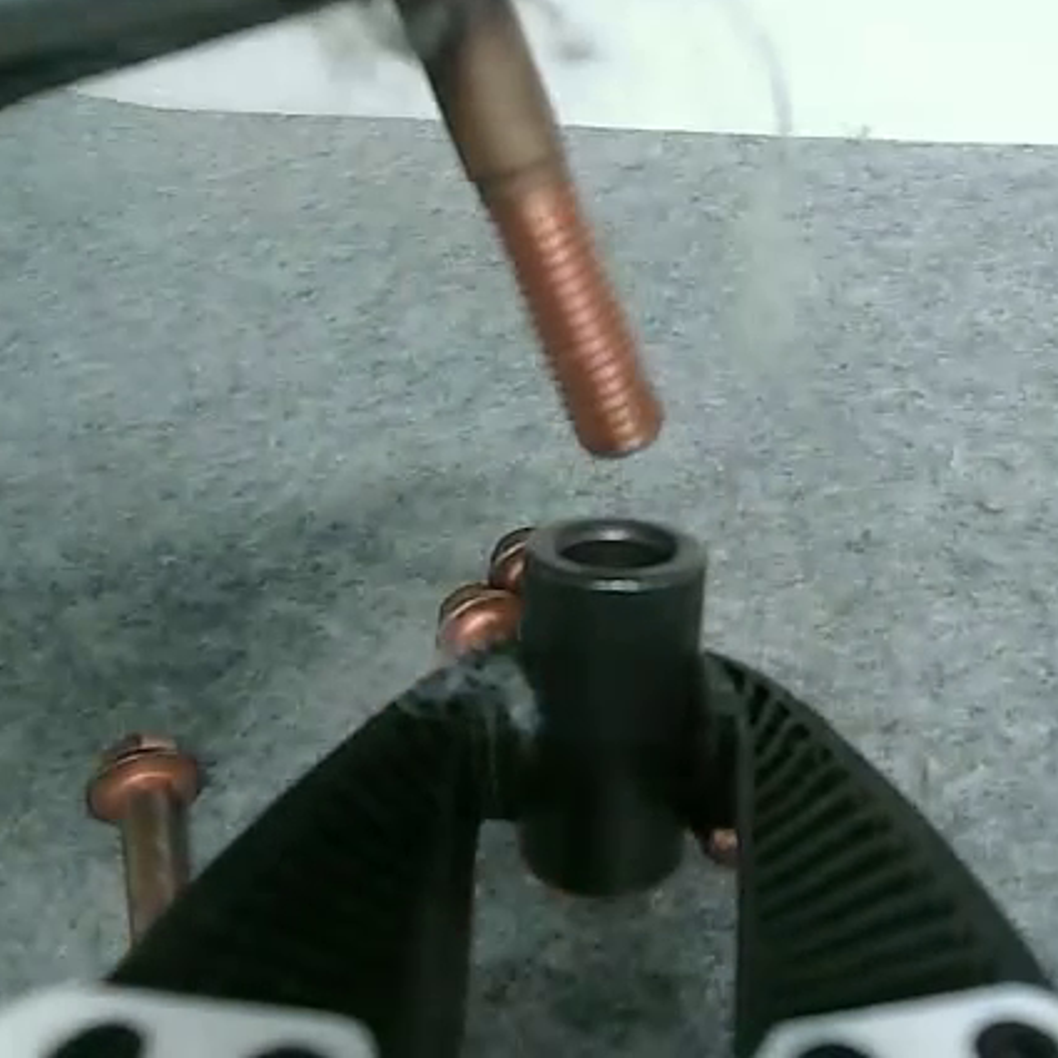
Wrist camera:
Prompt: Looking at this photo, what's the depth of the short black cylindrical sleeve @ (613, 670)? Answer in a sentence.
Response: The estimated depth of the short black cylindrical sleeve @ (613, 670) from the camera is 10.5 cm.

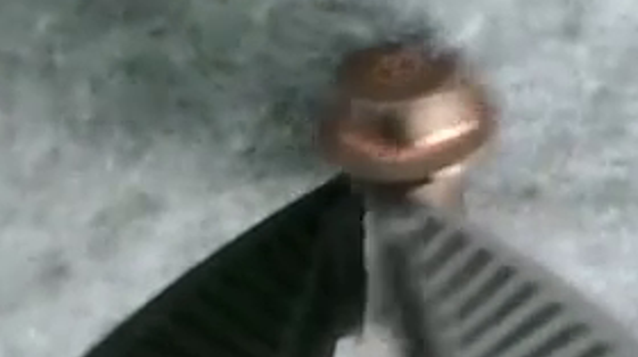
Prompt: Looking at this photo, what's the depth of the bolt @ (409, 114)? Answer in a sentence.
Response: The estimated depth of the bolt @ (409, 114) from the camera is 10.9 cm.

